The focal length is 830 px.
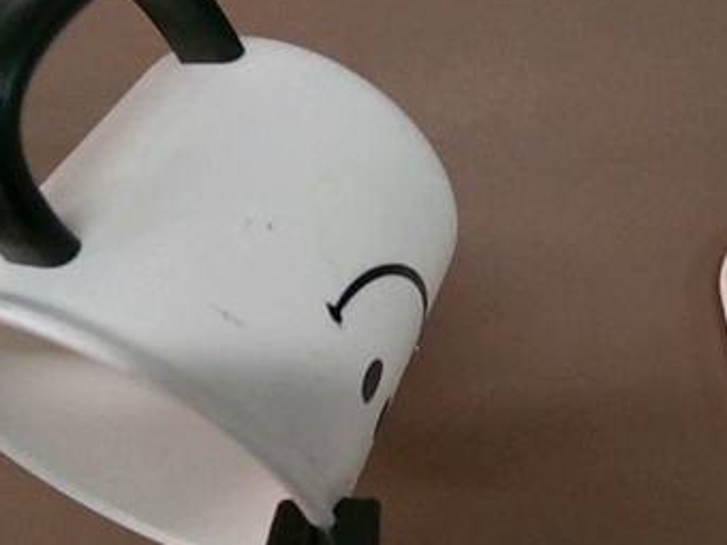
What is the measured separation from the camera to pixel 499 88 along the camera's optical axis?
41.5cm

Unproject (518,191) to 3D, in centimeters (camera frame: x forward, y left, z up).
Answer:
(41.5, -7.8, 4.1)

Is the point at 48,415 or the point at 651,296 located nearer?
the point at 48,415

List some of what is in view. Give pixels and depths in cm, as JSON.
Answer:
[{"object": "cup", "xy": [225, 281], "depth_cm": 14.1}]

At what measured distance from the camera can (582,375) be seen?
1.355 feet

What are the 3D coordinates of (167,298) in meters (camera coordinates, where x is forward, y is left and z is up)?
(0.137, 0.032, -0.004)

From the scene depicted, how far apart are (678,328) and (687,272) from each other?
0.092ft

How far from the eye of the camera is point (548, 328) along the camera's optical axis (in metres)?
0.41

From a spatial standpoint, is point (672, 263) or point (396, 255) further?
point (672, 263)

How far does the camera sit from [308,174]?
15.6cm

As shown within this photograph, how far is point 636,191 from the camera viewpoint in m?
0.41

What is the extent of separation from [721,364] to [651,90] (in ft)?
0.46

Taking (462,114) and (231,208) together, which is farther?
(462,114)

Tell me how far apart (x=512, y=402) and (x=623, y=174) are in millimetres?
128

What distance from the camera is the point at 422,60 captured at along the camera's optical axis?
41.7cm

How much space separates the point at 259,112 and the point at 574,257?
0.28m

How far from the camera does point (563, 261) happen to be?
41.3 cm

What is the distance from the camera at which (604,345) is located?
0.41 m
